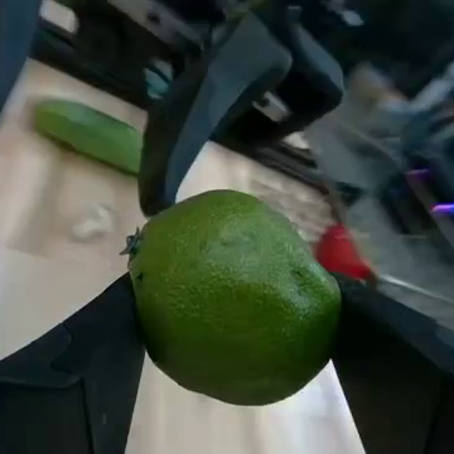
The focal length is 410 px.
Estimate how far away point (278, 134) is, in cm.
20.3
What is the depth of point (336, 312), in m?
0.091
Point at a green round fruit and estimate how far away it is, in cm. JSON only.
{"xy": [237, 294], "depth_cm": 8.2}
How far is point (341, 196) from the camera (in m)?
0.669
